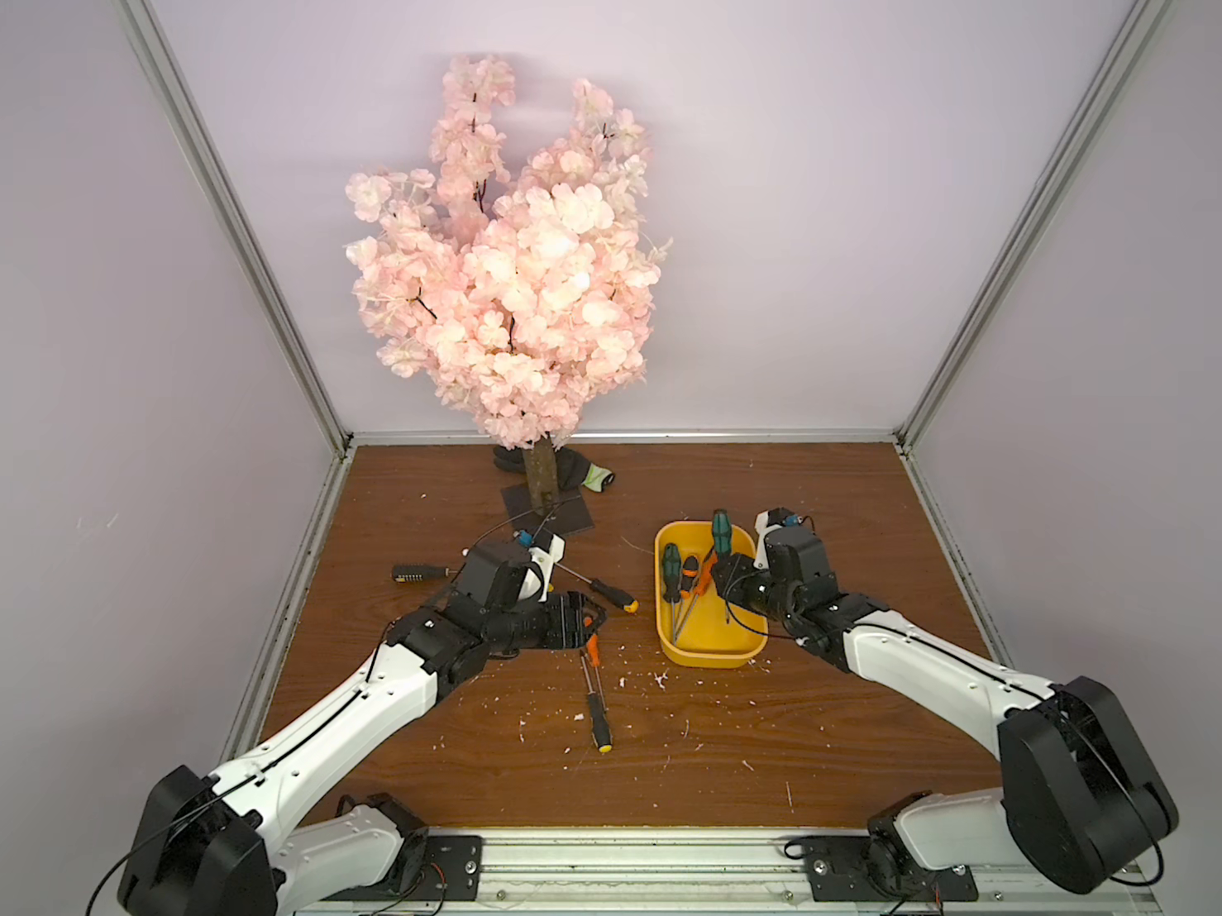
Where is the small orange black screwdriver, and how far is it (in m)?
(688, 572), 1.002 m
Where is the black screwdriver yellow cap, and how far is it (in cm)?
(632, 605), 96.6 cm
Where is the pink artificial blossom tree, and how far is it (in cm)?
(522, 296), 62.6 cm
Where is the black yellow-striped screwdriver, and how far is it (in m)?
(603, 738), 0.832 m
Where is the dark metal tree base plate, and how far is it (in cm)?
(571, 515), 111.3 cm
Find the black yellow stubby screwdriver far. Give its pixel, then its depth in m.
(402, 575), 1.004 m
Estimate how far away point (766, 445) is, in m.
1.221
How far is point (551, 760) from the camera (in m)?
0.837
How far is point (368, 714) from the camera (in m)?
0.497
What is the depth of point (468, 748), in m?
0.848
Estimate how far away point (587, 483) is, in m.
1.150
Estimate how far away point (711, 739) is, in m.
0.856
